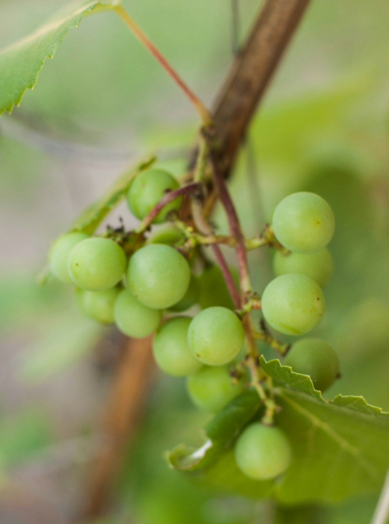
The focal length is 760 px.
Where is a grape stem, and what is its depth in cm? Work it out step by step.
Pixel: (164, 65)
Edge pixels: (117, 5), (211, 122)
Size in pixels = √((211 − 117)² + (122 − 5)²) = 150 px
Actual size ≈ 4.1 cm
Depth = focal length × actual size ÷ size in pixels = 760 × 4.1 ÷ 150 = 20.8 cm
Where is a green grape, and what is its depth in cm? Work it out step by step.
Pixel: (304, 223)
Edge pixels: (274, 210), (332, 234)
Size in pixels = √((332 − 274)² + (234 − 210)²) = 63 px
Actual size ≈ 1.4 cm
Depth = focal length × actual size ÷ size in pixels = 760 × 1.4 ÷ 63 = 16.9 cm
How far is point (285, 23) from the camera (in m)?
0.213
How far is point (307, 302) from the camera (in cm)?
16.4
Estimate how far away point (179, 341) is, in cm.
18.2
